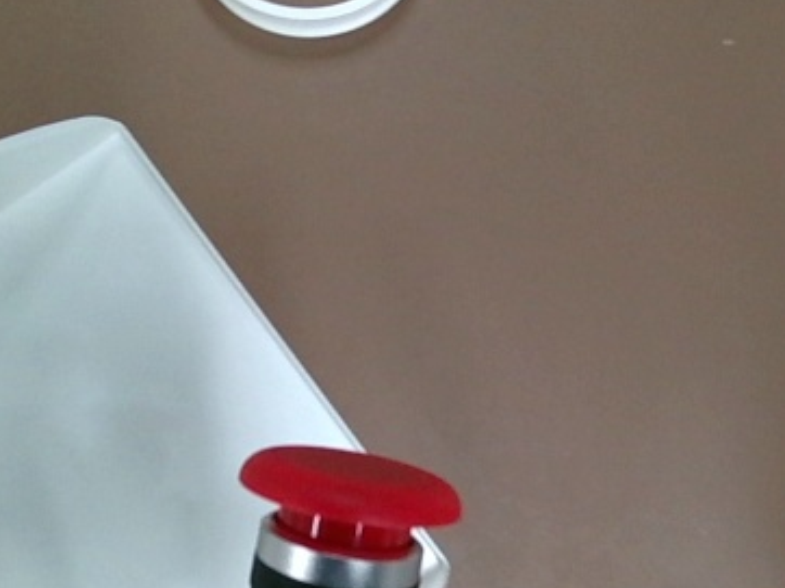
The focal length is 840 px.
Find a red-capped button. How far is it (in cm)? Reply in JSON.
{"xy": [356, 504], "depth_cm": 13.9}
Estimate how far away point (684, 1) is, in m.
0.56
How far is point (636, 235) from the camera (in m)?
0.54
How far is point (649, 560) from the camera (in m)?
0.53
